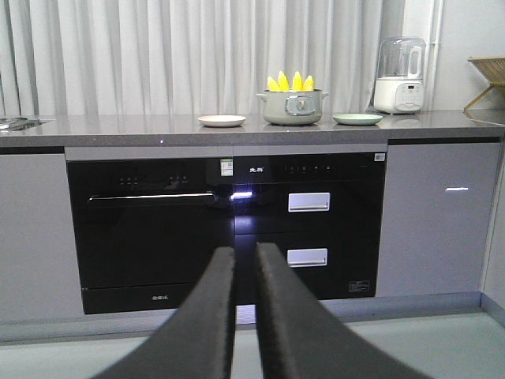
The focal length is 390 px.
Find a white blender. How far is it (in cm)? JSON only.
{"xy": [398, 83], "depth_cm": 186.2}
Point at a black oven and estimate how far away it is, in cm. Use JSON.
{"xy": [153, 217], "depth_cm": 147.6}
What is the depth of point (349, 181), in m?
1.513
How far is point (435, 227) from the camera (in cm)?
160.1
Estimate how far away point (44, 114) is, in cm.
200.5
